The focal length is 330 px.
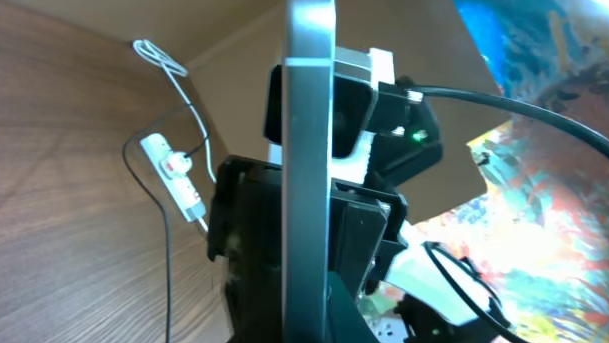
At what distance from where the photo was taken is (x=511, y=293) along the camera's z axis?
2265 millimetres

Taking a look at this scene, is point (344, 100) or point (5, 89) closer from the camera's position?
point (344, 100)

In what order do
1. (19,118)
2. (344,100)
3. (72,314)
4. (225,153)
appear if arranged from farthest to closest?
(225,153) → (19,118) → (72,314) → (344,100)

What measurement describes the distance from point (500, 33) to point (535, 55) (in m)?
0.272

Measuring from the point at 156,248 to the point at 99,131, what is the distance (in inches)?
9.27

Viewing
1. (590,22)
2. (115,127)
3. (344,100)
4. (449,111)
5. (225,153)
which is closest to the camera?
(344,100)

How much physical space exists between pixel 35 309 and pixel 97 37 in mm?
572

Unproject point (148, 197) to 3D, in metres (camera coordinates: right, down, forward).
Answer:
(-0.299, 0.050, 0.624)

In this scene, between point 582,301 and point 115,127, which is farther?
point 582,301

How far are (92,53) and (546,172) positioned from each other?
2.596m

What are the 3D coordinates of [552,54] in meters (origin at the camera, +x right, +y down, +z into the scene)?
(1.615, -0.762, 2.065)

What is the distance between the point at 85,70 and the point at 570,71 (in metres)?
2.635

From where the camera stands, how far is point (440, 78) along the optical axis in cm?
86.7

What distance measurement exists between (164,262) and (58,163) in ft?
0.763

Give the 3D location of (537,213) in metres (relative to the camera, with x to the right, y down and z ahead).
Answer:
(1.616, 0.291, 2.199)

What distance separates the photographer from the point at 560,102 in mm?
2109

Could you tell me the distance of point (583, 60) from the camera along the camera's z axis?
6.702ft

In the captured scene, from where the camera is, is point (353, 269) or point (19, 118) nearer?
point (353, 269)

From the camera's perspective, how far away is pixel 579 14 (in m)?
1.995

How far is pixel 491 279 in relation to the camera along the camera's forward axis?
7.512 feet

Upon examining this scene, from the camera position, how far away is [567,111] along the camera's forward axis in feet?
6.919

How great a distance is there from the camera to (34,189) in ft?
1.439

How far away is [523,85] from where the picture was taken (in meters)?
2.126
